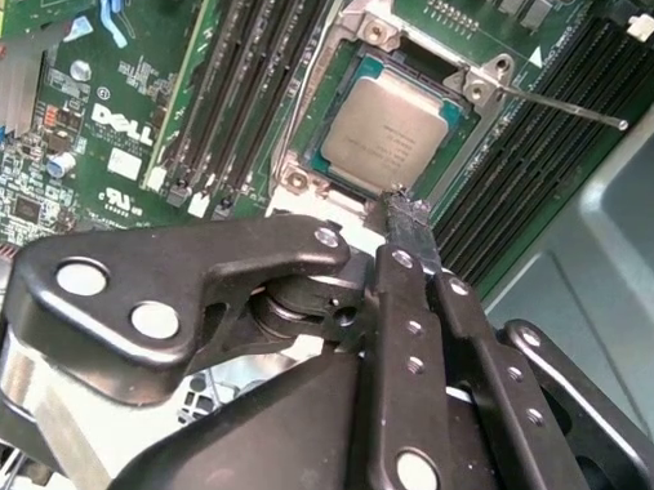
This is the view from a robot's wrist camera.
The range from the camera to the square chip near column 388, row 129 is 208 millimeters.
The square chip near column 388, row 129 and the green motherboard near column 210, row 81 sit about 73 millimeters from each other.
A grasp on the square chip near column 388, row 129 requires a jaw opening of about 43 millimeters.
